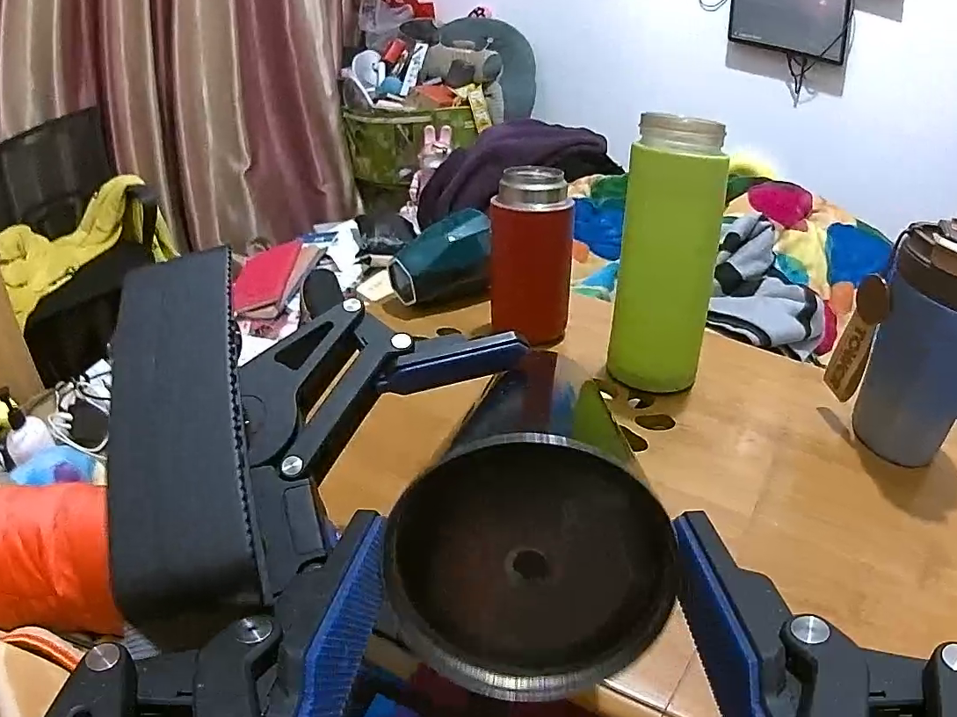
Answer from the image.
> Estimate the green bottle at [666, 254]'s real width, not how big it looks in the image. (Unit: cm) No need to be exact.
6 centimeters
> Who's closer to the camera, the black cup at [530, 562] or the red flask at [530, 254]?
the black cup
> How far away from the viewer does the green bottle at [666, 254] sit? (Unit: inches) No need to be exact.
12 inches
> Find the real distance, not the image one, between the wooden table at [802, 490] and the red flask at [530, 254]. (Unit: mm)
237 millimeters
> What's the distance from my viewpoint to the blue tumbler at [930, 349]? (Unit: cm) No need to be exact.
25 centimeters
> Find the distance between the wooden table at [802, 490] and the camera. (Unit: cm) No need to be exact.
28 centimeters
